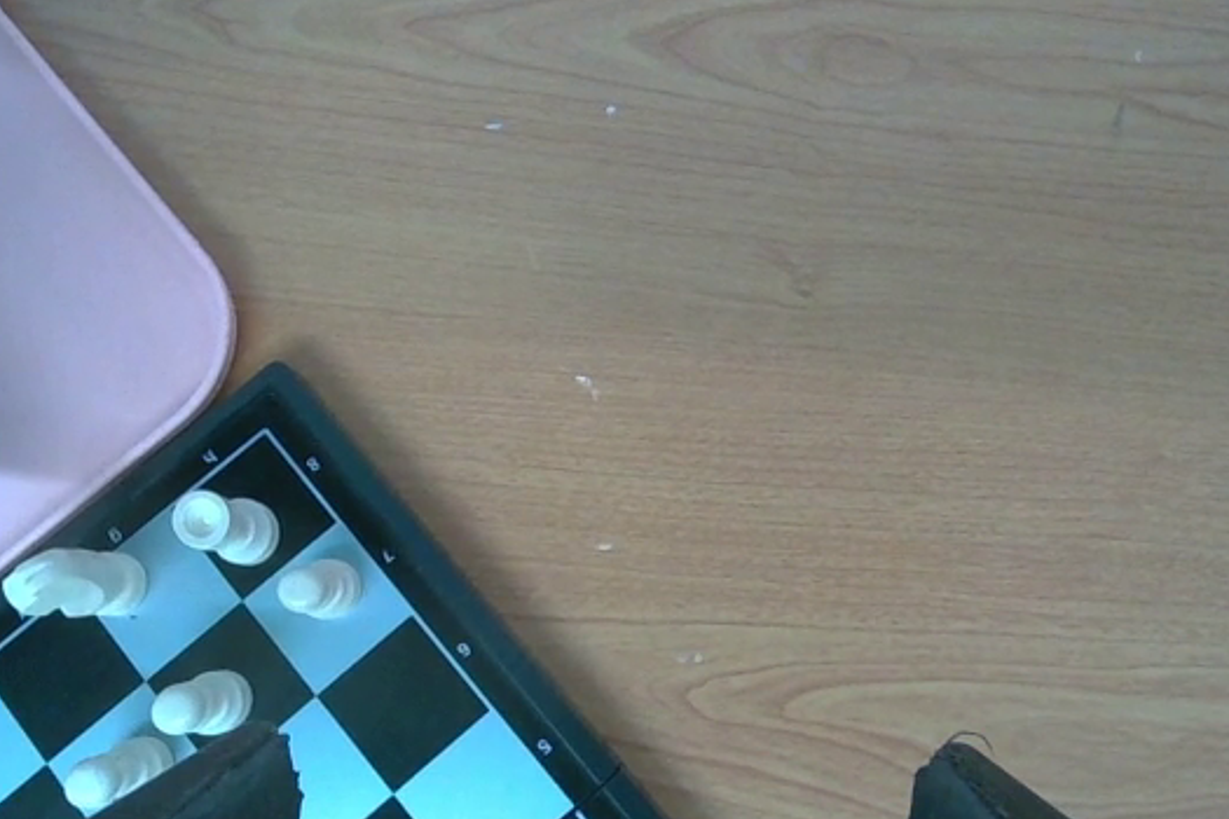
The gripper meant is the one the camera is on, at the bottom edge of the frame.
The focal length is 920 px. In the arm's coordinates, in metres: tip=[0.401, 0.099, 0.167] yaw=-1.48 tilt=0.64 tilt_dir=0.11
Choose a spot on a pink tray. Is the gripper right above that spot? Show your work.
Pink tray: pixel (43, 319)
Where the gripper would land: (622, 698)
Gap right in the image ≈ -0.170 m
Gap up in the image ≈ 0.106 m
Image right, in the arm's axes = (cos(yaw), sin(yaw)) = (cos(-1.48), sin(-1.48)) = (0.091, -0.996)
Image up, in the arm's axes = (-sin(yaw), cos(yaw)) = (0.996, 0.091)
Move = gap right * image right + gap up * image up = -0.170 * (0.091, -0.996) + 0.106 * (0.996, 0.091) = (0.090, 0.179) m
New position = tip + move = (0.401, 0.099) + (0.090, 0.179) = (0.491, 0.278) m
Length of the move = sqrt(0.090^2 + 0.179^2) = 0.200 m
Lined up (within 0.02 m)? 0.200 >= 0.02, so no
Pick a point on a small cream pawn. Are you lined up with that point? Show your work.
Small cream pawn: pixel (99, 780)
Where the gripper would land: (622, 698)
Gap right in the image ≈ -0.125 m
Gap up in the image ≈ -0.020 m
Image right, in the arm's axes = (cos(yaw), sin(yaw)) = (cos(-1.48), sin(-1.48)) = (0.091, -0.996)
Image up, in the arm's axes = (-sin(yaw), cos(yaw)) = (0.996, 0.091)
Move = gap right * image right + gap up * image up = -0.125 * (0.091, -0.996) + (-0.020) * (0.996, 0.091) = (-0.031, 0.123) m
New position = tip + move = (0.401, 0.099) + (-0.031, 0.123) = (0.370, 0.222) m
Length of the move = sqrt((-0.031)^2 + 0.123^2) = 0.127 m
Lined up (within 0.02 m)? 0.127 >= 0.02, so no
